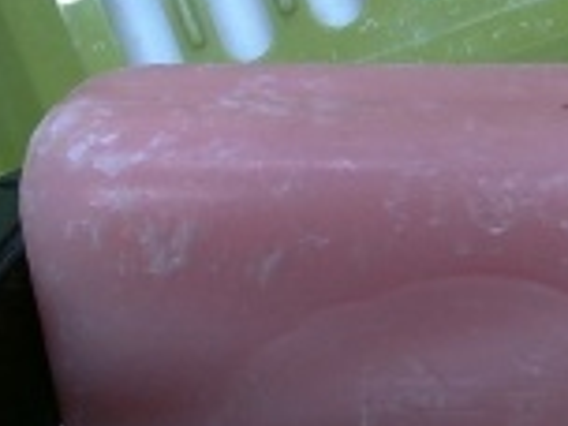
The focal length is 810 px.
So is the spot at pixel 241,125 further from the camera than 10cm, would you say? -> No
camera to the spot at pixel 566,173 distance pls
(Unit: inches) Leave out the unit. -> 2.6
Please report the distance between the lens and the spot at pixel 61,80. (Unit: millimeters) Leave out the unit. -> 147
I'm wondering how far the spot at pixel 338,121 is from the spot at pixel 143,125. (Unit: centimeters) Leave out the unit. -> 1.7
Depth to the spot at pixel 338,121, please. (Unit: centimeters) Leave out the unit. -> 6.9
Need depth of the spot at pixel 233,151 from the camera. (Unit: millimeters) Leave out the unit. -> 68
